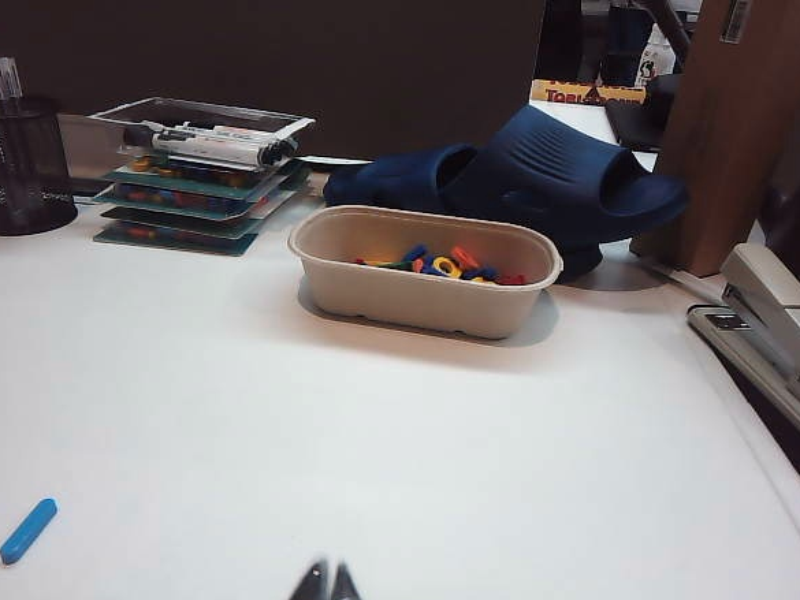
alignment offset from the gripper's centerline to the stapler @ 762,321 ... right: 24.5 centimeters / down: 12.6 centimeters
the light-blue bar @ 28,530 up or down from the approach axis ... down
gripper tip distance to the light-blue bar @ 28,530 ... 22.6 centimeters
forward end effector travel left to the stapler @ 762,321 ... 28.7 centimeters
